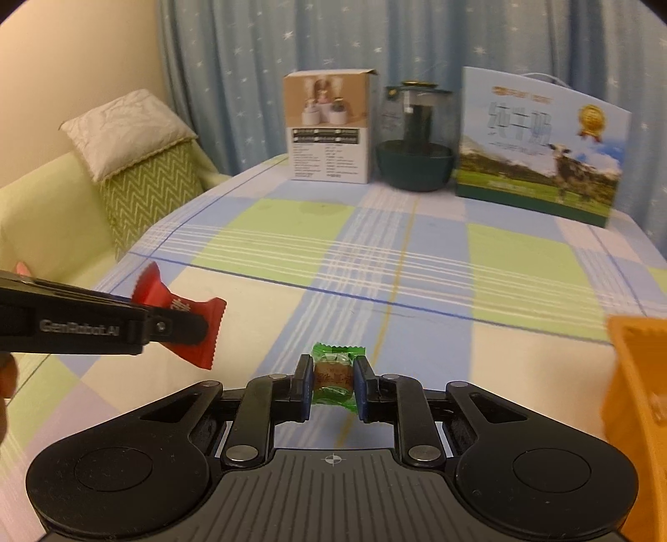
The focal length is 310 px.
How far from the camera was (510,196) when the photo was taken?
0.399 metres

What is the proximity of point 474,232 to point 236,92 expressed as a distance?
1.051 metres

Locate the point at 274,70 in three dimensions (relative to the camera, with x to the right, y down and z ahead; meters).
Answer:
(-0.186, -0.713, 0.827)

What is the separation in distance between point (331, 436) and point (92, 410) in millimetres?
190

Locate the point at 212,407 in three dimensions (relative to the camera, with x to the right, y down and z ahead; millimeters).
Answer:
(-33, 33, 79)

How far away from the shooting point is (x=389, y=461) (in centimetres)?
5.5

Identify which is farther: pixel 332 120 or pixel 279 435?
pixel 332 120

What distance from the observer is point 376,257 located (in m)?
0.314

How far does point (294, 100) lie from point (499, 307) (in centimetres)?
41.2

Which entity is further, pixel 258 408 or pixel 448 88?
pixel 448 88

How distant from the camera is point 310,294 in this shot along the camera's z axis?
0.904 ft

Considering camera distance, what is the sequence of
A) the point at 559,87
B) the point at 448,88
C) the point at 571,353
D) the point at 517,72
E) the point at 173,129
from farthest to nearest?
the point at 173,129, the point at 448,88, the point at 517,72, the point at 559,87, the point at 571,353

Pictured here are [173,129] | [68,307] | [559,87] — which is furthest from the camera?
[173,129]

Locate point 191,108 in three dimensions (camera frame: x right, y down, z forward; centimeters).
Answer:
(-62.8, -80.8, 112.7)

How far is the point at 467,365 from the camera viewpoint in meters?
0.205

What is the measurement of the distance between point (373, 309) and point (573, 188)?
0.382 meters

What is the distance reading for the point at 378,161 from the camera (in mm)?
460

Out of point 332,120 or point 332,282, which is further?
point 332,120

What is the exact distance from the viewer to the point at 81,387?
196 mm

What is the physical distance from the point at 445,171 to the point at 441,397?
0.421 m

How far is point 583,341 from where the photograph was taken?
0.669ft

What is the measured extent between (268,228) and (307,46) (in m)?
0.714

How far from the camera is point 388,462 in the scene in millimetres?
55
